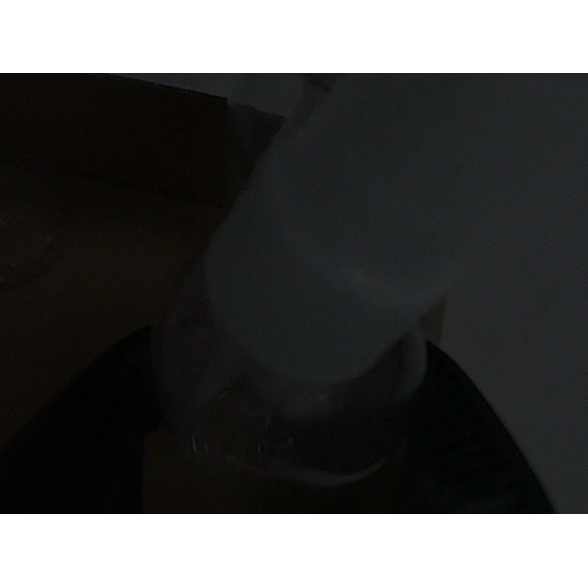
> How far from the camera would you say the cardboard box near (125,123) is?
17.4 centimetres
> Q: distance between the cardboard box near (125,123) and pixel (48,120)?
2.3 centimetres
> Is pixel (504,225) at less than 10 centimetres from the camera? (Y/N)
N
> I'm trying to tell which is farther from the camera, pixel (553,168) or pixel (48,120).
pixel (553,168)
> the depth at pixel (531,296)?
20.5 centimetres
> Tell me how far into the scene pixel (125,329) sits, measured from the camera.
18.6 centimetres
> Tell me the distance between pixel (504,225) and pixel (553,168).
3.0 centimetres
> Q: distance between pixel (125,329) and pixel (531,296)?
12.3 centimetres
